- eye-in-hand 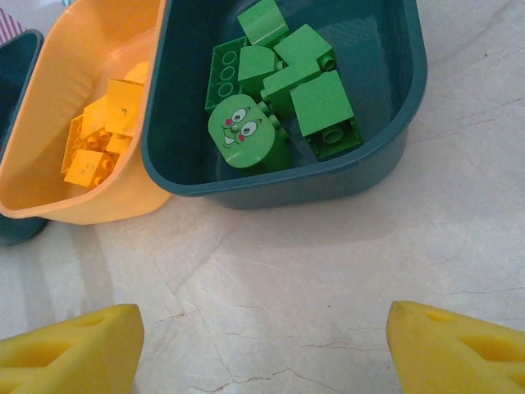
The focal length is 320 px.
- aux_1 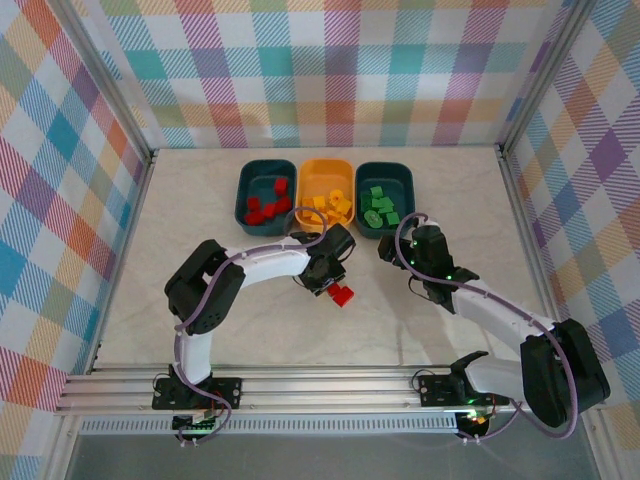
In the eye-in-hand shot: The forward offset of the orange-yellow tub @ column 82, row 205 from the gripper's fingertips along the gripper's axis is thirteen centimetres.
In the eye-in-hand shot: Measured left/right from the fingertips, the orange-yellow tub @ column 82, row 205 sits twelve centimetres to the left.
